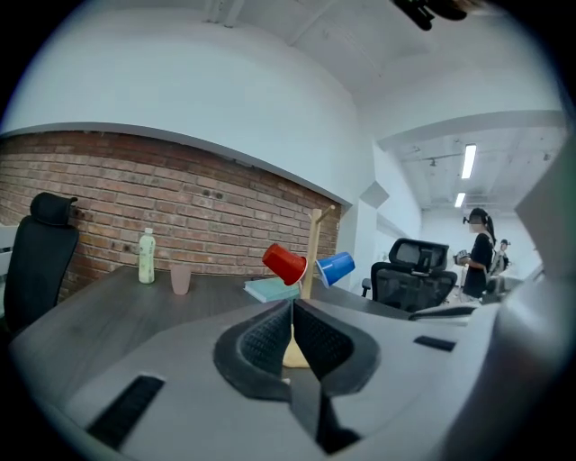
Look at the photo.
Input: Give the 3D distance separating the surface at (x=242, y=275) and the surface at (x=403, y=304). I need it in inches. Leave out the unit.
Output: 40.6
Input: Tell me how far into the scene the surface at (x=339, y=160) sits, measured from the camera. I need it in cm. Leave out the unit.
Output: 107.1
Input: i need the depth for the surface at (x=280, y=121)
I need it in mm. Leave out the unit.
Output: 746
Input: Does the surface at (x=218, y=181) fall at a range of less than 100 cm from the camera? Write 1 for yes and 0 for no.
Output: 1
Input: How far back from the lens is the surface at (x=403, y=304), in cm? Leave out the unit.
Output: 63.8
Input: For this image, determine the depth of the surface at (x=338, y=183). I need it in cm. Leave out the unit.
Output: 106.2
